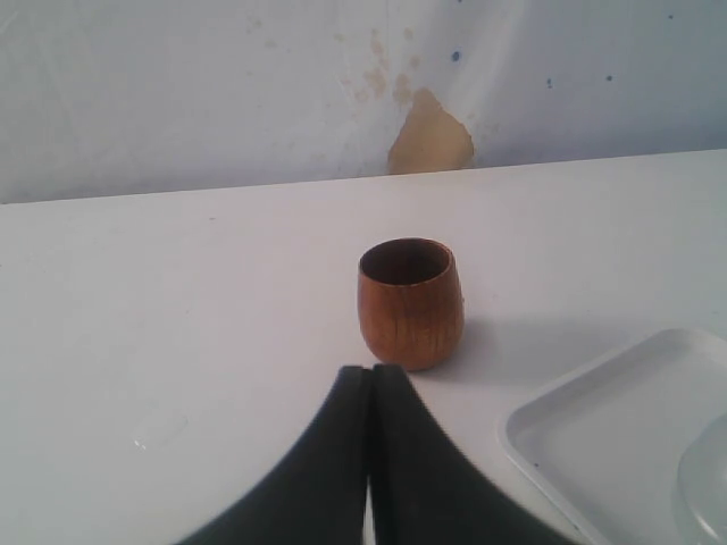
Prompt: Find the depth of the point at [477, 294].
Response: 48.3 centimeters

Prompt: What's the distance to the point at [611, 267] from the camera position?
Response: 49.7 centimeters

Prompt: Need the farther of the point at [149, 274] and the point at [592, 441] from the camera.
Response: the point at [149, 274]

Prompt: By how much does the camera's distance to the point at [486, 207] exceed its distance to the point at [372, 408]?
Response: 54.9 centimeters

